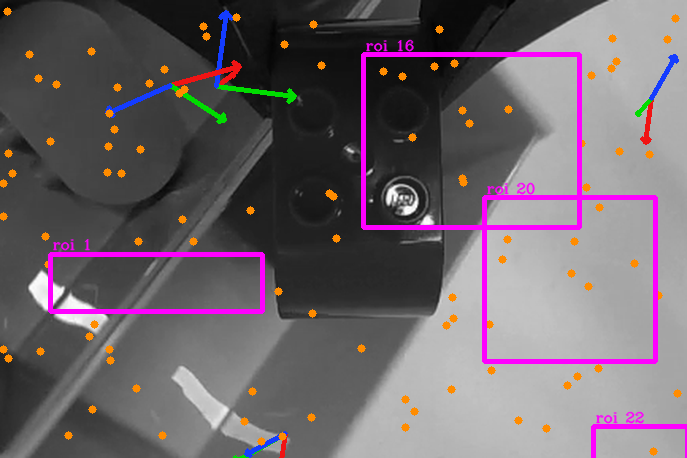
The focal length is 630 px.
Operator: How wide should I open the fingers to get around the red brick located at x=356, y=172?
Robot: From the image, the width of the red brick located at x=356, y=172 is estimated at 32 millimetres.
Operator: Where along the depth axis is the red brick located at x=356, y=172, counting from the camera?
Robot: The camera is separated from the red brick located at x=356, y=172 by 116 millimetres.
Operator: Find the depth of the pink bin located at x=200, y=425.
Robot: From the look of it, the pink bin located at x=200, y=425 is 227 millimetres from the camera.
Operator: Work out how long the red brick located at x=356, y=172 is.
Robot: Judging from the image, the red brick located at x=356, y=172 is about 57 millimetres long.
